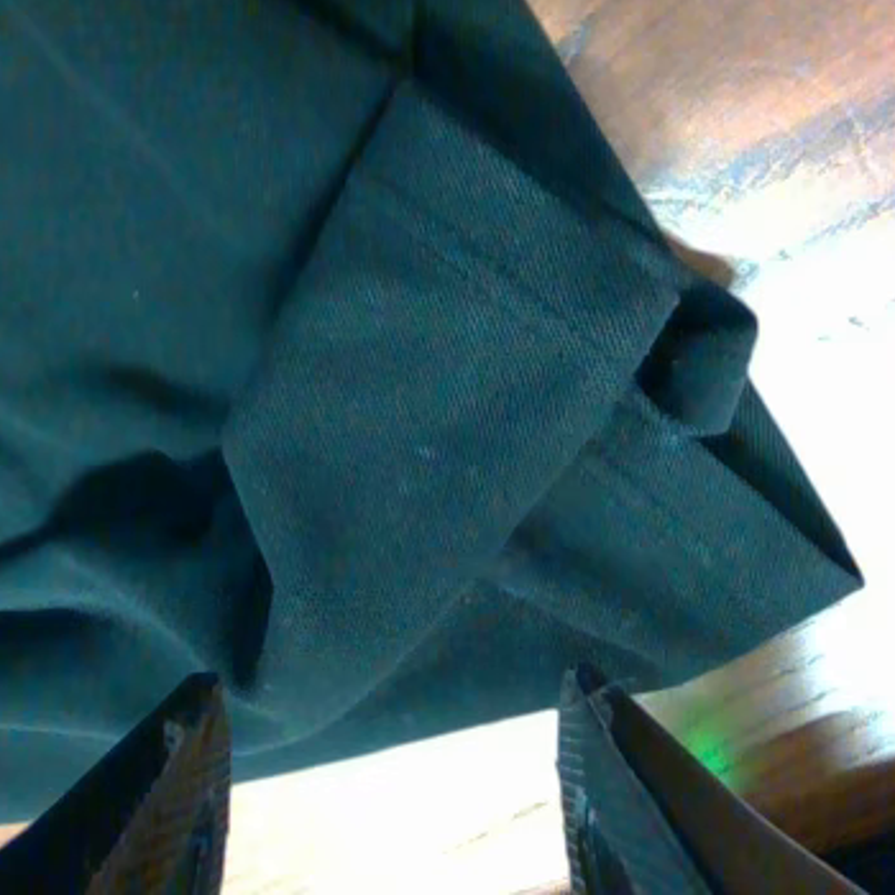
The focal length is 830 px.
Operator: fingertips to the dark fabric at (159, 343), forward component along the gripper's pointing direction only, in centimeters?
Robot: 11.1 cm
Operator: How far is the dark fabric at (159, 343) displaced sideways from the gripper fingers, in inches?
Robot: left: 2.1 in
